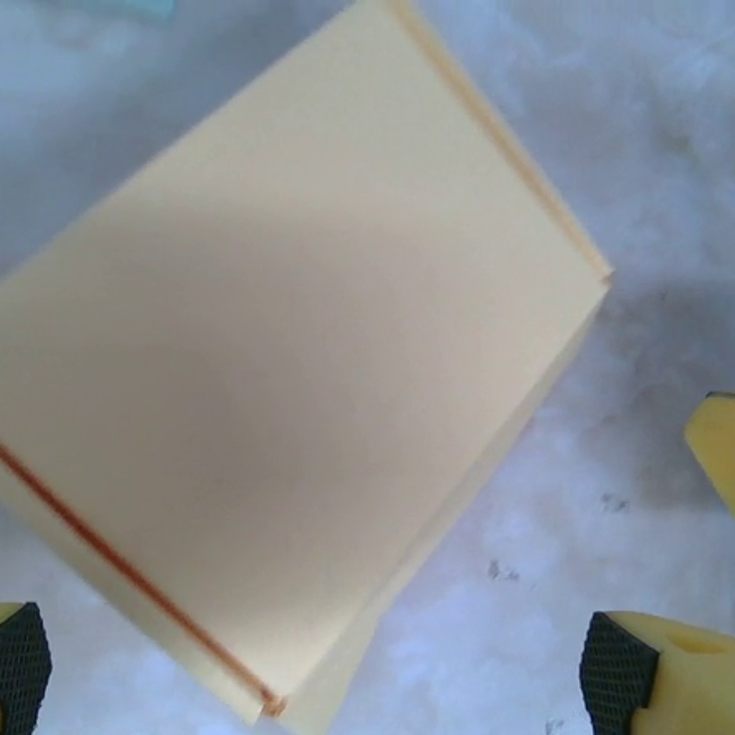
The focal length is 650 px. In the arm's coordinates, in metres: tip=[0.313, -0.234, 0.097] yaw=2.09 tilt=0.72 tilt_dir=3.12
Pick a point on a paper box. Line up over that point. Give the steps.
Paper box: at (272, 381)
Where the gripper would land: (230, 599)
Offset right in the image ~ 0.009 m
Offset up in the image ~ 0.046 m
Image right, in the arm's axes = (cos(yaw), sin(yaw)) = (cos(2.09), sin(2.09)) = (-0.496, 0.868)
Image up, in the arm's axes = (-sin(yaw), cos(yaw)) = (-0.868, -0.496)
Move = offset right * image right + offset up * image up = 0.009 * (-0.496, 0.868) + 0.046 * (-0.868, -0.496) = (-0.044, -0.015) m
New position = tip + move = (0.313, -0.234) + (-0.044, -0.015) = (0.269, -0.249) m
Length of the move = sqrt((-0.044)**2 + (-0.015)**2) = 0.046 m
Lined up before the move (within 0.02 m)? 0.046 >= 0.02, so no
